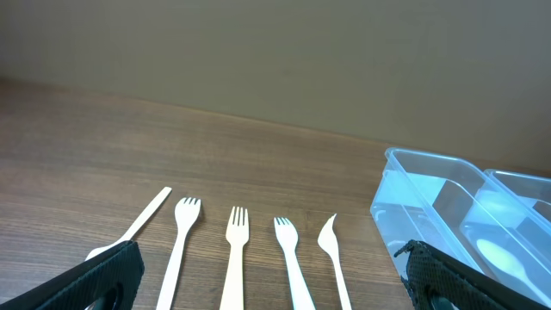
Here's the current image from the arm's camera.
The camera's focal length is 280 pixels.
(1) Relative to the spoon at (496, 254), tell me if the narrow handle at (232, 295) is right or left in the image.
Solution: left
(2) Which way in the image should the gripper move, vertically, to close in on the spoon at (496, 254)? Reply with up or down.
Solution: down
